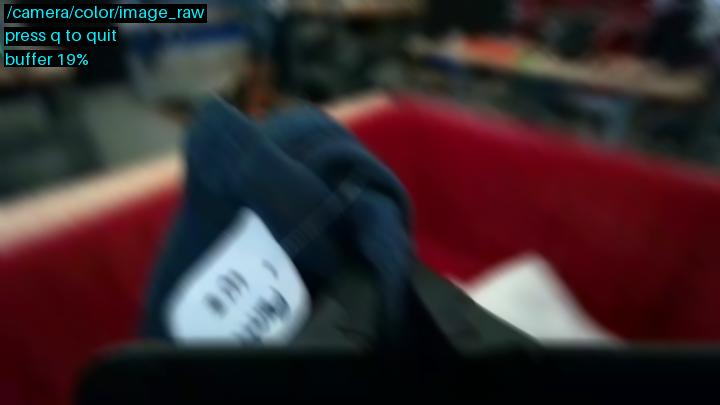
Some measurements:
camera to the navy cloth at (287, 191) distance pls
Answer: approximately 10.6 cm
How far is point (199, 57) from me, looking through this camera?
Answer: approximately 338.7 cm
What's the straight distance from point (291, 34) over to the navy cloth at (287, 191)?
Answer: approximately 340.0 cm
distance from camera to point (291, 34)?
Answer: approximately 311.5 cm
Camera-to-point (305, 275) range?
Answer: approximately 10.6 cm
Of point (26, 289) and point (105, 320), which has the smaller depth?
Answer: point (26, 289)
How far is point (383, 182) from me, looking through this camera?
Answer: approximately 10.7 cm
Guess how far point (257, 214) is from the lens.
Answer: approximately 11.1 cm
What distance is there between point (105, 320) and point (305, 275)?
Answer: approximately 28.7 cm
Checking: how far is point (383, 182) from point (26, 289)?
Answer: approximately 29.0 cm
